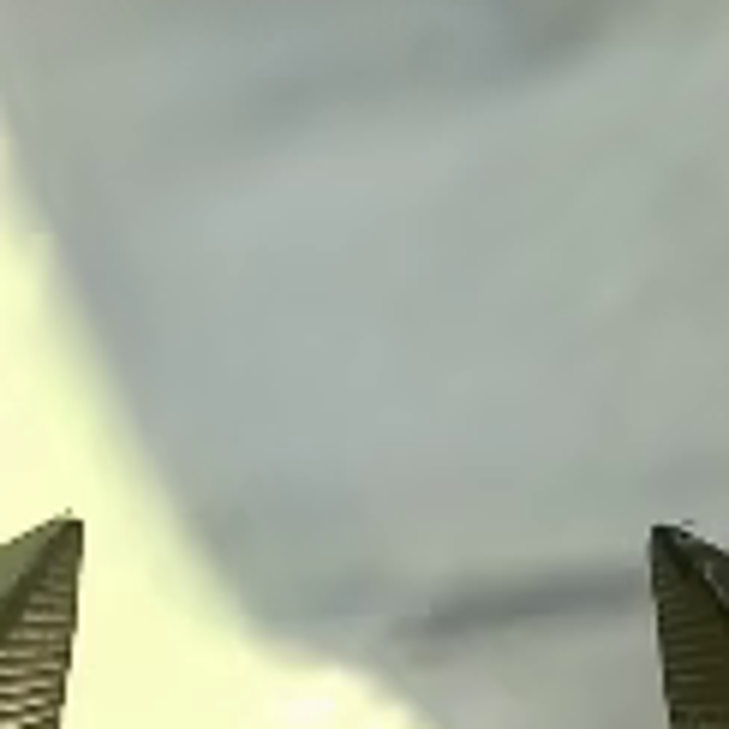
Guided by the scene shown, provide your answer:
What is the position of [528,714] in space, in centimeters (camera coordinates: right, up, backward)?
(3.9, -8.4, -34.4)

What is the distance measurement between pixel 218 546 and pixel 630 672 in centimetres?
11.7

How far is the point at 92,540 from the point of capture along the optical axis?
272mm

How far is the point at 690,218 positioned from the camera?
0.818 feet

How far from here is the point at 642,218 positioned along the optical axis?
0.811 ft

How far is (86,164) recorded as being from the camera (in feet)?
0.71

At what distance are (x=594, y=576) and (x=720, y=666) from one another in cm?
21.5

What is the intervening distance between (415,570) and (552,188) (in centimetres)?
9.6

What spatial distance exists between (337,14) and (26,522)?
0.11 metres

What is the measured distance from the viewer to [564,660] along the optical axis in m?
0.33

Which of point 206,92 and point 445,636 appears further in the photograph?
point 445,636

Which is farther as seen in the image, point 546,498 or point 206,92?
point 546,498

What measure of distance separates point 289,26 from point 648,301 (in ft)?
0.30

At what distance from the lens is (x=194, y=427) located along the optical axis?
0.844 ft

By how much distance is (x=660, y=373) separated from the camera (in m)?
0.28

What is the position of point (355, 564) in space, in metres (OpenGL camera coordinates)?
(-0.002, -0.041, -0.293)

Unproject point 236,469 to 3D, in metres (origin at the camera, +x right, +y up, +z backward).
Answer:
(-0.024, -0.019, -0.267)

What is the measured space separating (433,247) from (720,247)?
0.05 meters

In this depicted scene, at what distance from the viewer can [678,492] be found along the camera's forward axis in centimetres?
30.0

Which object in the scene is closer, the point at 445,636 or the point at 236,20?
the point at 236,20

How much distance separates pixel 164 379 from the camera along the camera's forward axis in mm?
248
